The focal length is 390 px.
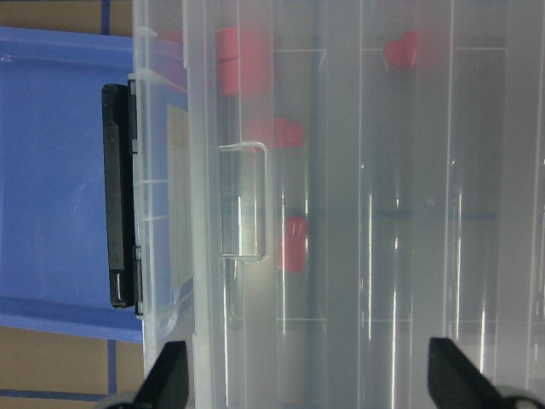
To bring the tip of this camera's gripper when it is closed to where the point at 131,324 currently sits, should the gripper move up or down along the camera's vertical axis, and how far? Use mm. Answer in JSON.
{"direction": "down", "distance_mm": 77}

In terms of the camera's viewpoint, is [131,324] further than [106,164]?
Yes

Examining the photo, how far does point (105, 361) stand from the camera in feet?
1.558

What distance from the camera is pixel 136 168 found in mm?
288

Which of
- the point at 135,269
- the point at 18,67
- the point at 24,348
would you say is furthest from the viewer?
the point at 24,348

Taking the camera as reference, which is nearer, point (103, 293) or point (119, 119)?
point (119, 119)

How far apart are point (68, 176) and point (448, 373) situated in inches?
17.65

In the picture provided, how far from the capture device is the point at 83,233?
46.0 cm

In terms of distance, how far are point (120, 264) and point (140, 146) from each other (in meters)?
0.095

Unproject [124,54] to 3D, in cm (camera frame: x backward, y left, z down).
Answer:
(-42.9, 16.3, -16.4)

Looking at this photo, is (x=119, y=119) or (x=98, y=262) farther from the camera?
(x=98, y=262)

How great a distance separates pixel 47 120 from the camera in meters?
0.450

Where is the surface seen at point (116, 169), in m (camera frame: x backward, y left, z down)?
(-0.302, 0.121, -0.028)

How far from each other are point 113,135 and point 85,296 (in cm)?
25.2

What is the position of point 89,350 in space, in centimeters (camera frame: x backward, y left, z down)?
(-47.4, 22.2, 17.4)

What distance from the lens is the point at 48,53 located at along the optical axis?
43.9 cm

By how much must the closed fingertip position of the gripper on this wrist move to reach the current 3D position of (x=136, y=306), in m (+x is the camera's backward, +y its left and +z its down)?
(-0.140, 0.117, 0.019)

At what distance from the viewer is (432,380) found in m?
0.143

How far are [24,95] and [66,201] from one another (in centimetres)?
12.9

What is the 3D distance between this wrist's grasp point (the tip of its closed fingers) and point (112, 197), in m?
0.210

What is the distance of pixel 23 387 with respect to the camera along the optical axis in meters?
0.484

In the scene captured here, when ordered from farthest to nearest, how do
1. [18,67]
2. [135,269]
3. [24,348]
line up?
1. [24,348]
2. [18,67]
3. [135,269]

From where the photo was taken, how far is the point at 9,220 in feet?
1.519

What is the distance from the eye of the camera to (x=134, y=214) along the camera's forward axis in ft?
1.011

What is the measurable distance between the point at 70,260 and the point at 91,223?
5.2cm

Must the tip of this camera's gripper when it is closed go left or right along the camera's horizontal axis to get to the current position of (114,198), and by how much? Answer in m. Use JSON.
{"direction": "left", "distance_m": 0.136}

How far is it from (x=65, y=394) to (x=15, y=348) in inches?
3.27
